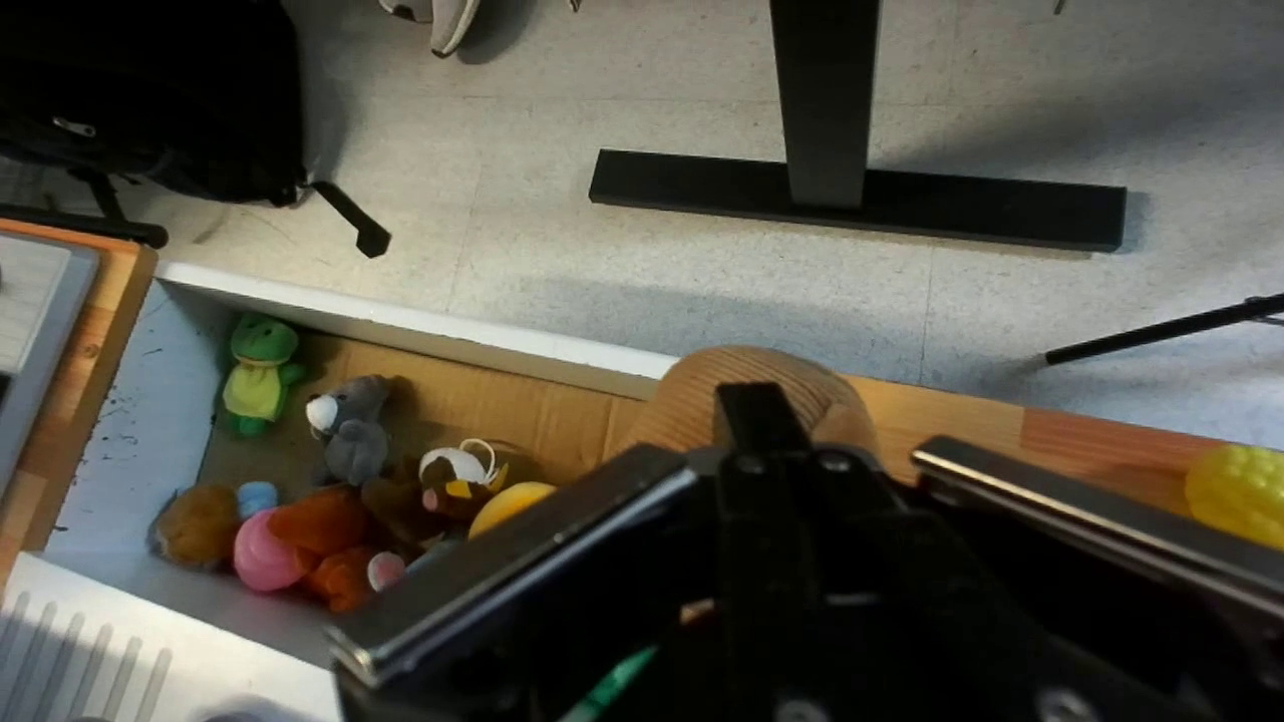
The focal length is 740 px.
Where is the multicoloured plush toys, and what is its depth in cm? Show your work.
Position in the image: (319, 523)
Edge pixels: (238, 574), (363, 542)
Size in pixels = √((363 - 238)² + (574 - 542)²) = 129 px
Real size ≈ 7.2 cm
Distance from the camera = focal length · real size / size in pixels = 740 · 7.2 / 129 = 41.3 cm
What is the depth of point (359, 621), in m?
0.088
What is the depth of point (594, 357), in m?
0.334
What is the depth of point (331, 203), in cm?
108.5
